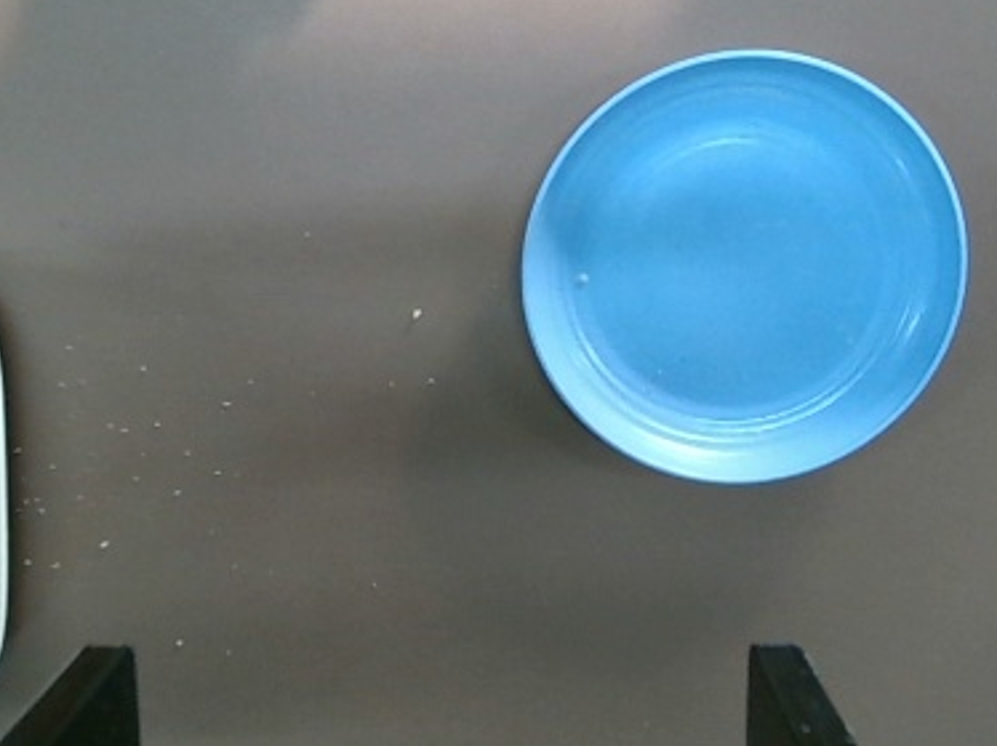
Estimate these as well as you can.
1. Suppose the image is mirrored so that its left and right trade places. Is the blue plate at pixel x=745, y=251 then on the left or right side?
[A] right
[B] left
[B] left
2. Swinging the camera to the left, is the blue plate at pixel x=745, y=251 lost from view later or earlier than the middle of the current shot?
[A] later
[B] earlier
[B] earlier
